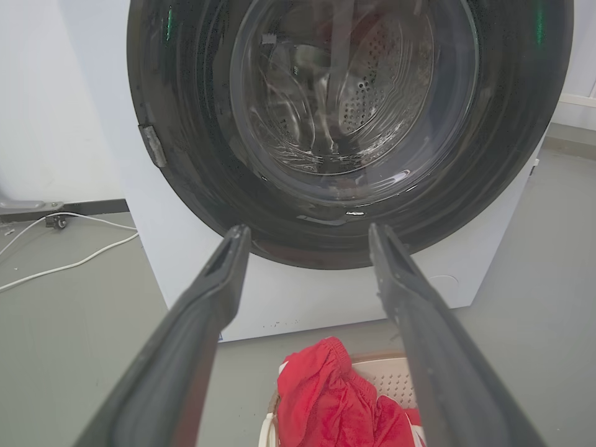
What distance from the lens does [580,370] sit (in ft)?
1.743

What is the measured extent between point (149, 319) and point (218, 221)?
43.3 centimetres

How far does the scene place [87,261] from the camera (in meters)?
0.913

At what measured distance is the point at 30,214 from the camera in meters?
1.072

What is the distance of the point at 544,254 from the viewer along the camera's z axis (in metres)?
0.795

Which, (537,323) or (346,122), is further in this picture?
(537,323)

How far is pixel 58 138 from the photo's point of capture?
3.142 feet

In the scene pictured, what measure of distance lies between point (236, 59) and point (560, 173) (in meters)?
1.425

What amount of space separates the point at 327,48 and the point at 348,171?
17.8 centimetres

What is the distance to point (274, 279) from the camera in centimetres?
54.6

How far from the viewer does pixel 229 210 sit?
0.424 metres

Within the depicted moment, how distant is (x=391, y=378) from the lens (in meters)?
0.477

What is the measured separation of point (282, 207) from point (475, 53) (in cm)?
32.0

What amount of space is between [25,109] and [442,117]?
3.661ft

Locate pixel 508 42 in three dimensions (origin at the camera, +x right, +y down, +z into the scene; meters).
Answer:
(0.246, -0.213, 0.328)

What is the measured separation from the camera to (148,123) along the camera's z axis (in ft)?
1.120

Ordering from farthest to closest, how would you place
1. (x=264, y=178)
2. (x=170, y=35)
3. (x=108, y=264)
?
(x=108, y=264) > (x=264, y=178) > (x=170, y=35)

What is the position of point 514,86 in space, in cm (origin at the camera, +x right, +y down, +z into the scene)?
(27.2, -17.3, 35.5)

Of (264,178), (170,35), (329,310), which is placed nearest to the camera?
(170,35)

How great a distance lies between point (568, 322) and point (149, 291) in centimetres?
98.2

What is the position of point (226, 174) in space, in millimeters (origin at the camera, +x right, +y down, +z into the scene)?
(-92, -64, 403)

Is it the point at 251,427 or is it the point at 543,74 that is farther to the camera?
the point at 251,427
